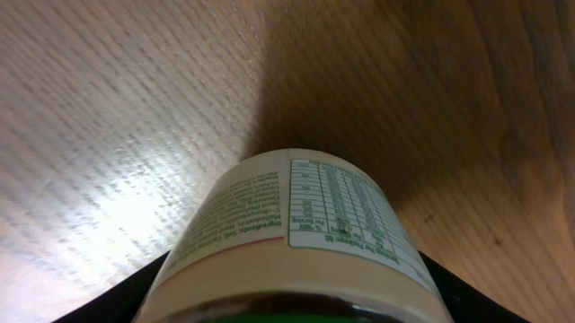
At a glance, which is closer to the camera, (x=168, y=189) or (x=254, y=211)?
(x=254, y=211)

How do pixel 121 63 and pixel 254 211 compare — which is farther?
pixel 121 63

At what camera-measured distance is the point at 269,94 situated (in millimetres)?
109

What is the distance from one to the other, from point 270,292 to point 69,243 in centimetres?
12.0

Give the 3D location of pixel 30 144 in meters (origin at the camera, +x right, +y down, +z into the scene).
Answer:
(-0.100, -0.007, 0.111)

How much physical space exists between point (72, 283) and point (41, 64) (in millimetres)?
98

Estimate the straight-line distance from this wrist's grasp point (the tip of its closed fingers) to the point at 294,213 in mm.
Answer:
35

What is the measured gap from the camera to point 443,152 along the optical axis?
0.119 meters

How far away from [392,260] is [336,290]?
17mm

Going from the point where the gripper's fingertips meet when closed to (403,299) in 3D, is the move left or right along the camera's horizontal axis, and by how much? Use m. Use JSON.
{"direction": "right", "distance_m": 0.023}

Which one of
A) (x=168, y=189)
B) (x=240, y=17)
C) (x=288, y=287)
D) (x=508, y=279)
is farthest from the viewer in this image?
(x=508, y=279)

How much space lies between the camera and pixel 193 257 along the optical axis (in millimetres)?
64

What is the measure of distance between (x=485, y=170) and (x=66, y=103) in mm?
168

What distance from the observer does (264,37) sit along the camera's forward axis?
0.102 metres

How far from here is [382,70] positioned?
107mm

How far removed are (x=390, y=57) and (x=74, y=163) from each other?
5.06 inches

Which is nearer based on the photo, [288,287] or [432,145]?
[288,287]

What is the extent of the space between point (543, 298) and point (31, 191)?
244mm

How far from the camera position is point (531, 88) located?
112 millimetres

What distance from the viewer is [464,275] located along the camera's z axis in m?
0.141

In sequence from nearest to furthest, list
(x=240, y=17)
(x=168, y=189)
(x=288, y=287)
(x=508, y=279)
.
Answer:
(x=288, y=287)
(x=240, y=17)
(x=168, y=189)
(x=508, y=279)

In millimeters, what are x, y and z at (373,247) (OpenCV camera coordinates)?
(18, 19, 63)

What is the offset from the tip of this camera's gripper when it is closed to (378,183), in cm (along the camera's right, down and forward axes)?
(3.9, -2.5, 2.8)

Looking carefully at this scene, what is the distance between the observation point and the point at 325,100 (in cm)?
11.0

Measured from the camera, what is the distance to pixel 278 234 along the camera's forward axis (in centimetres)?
6.2

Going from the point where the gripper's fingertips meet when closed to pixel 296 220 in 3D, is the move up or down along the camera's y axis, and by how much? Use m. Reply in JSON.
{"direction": "up", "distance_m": 0.021}

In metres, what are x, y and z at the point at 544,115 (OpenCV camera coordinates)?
(0.102, -0.019, 0.116)
